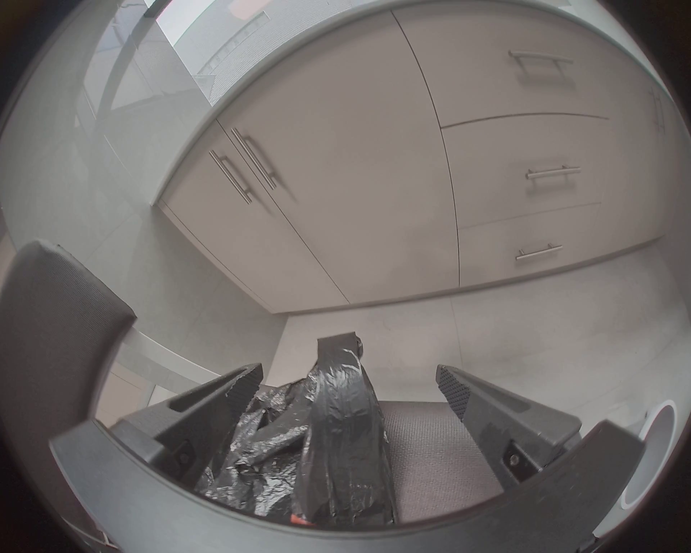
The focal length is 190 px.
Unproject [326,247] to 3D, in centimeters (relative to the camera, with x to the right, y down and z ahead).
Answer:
(-4.9, -7.9, 49.2)

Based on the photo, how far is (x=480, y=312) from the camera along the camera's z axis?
0.540m

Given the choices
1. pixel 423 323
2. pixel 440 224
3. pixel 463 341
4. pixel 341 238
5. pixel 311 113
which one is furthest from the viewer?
pixel 423 323

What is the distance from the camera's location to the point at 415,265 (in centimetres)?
48.7

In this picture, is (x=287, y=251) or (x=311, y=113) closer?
(x=311, y=113)

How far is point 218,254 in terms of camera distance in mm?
578

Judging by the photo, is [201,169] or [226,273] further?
[226,273]

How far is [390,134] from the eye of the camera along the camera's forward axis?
0.266 meters

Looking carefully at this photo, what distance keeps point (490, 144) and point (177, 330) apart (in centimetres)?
92.7

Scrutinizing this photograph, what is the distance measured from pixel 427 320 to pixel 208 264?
83.1cm

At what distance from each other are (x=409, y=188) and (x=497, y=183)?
183 mm

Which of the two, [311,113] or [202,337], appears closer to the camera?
[311,113]

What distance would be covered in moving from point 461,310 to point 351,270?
0.410 meters

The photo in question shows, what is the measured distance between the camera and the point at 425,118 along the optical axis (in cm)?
23.5

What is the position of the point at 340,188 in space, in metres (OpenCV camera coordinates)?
(-0.009, -0.183, 0.360)

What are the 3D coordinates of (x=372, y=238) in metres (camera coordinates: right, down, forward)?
(0.067, -0.094, 0.446)

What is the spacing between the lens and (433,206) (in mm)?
354

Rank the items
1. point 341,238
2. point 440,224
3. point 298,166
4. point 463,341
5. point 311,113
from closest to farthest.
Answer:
point 311,113 < point 298,166 < point 440,224 < point 341,238 < point 463,341

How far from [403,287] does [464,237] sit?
236mm

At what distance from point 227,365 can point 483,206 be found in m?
0.927

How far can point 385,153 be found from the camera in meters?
0.294

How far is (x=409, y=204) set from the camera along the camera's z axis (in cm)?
36.2

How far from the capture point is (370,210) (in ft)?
1.274
